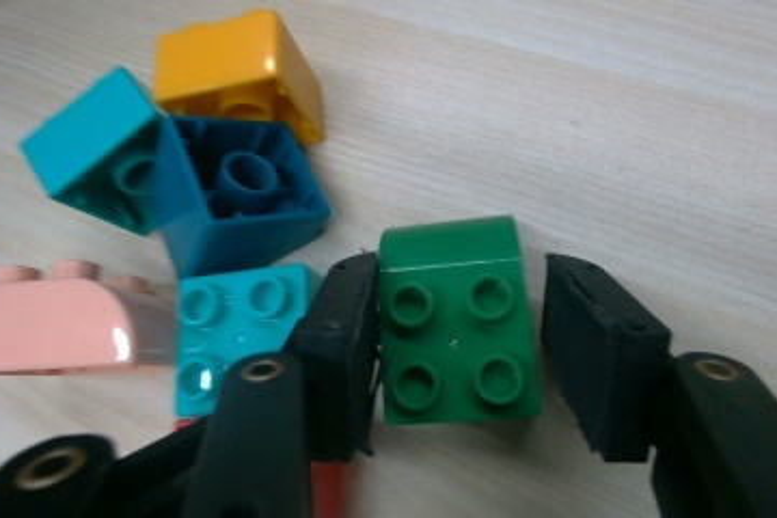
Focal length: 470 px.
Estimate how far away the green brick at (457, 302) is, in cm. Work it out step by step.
Actual size ≈ 3.8 cm
Opposite edges: (453, 223), (463, 421)
Size in pixels = √((463 − 453)² + (421 − 223)²) = 198 px
Depth = focal length × actual size / size in pixels = 470 × 3.8 / 198 = 9.0 cm
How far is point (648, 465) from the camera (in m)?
0.104
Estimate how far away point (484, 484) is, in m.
0.108
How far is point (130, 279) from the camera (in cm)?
12.3
